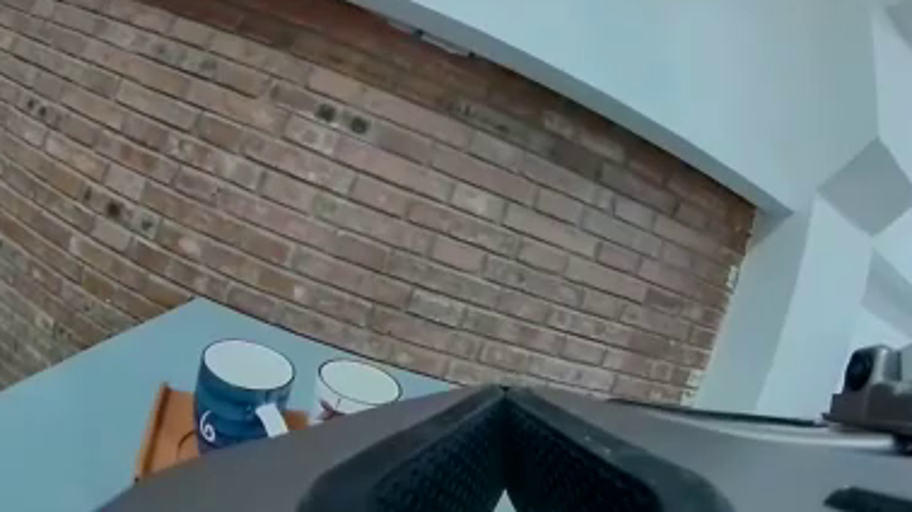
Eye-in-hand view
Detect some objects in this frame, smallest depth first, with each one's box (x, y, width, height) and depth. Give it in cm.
1. blue cup: [193, 341, 101, 113], 21.2 cm
2. white cup: [311, 360, 92, 65], 28.4 cm

